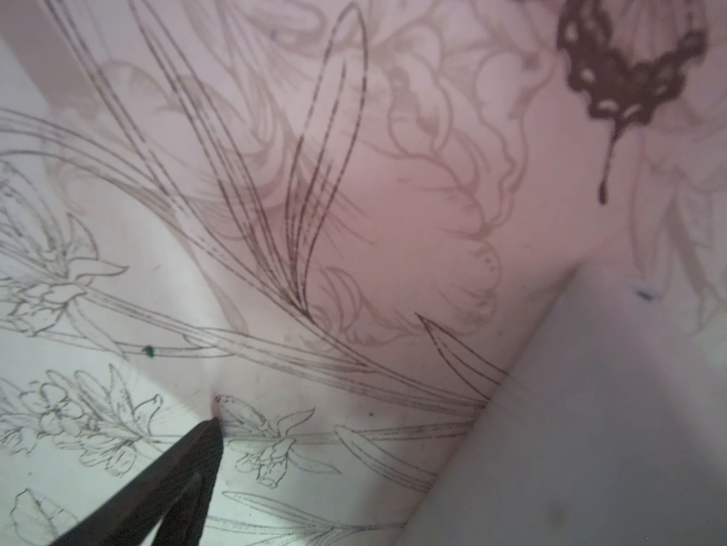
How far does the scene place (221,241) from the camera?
7.2cm

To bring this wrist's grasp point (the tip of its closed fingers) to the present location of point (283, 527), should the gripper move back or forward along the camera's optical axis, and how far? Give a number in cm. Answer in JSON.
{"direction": "forward", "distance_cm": 2.2}

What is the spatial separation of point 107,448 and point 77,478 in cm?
2.4

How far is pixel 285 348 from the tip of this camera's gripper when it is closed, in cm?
3.9

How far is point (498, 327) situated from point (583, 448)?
0.105 ft

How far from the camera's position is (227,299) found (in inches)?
3.09

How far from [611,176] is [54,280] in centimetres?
13.3

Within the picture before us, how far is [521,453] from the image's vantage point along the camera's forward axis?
8.2 centimetres

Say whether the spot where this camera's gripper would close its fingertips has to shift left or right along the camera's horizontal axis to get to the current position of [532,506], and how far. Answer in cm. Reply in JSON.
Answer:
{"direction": "right", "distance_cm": 4.3}

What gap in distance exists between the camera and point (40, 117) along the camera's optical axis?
63mm

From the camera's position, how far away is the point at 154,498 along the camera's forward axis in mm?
66

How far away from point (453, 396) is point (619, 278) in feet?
0.162

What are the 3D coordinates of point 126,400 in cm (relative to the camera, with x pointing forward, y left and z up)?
(9.5, 7.2, -3.6)

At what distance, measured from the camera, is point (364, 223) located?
0.068m

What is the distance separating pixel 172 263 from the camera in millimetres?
75

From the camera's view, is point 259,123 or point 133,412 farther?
point 133,412

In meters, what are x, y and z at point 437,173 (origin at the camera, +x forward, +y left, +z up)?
(0.063, -0.015, 0.020)

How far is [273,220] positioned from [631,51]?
75 millimetres

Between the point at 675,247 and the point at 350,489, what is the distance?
0.112m

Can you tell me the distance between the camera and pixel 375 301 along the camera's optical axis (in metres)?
0.076

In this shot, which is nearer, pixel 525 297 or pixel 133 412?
pixel 525 297

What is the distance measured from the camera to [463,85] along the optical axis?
5.6cm

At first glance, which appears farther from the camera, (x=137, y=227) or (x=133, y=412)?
(x=133, y=412)

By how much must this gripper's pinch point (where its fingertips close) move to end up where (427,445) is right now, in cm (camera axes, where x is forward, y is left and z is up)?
(0.0, -1.9, -0.1)

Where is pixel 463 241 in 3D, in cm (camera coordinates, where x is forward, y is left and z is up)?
(6.9, -2.3, 0.7)
